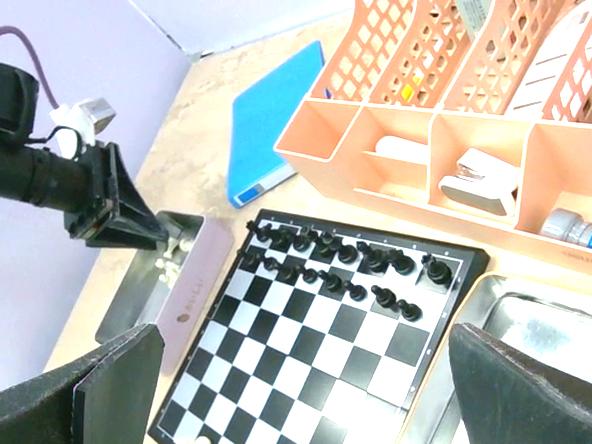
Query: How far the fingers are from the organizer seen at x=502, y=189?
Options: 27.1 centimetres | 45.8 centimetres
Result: 27.1 centimetres
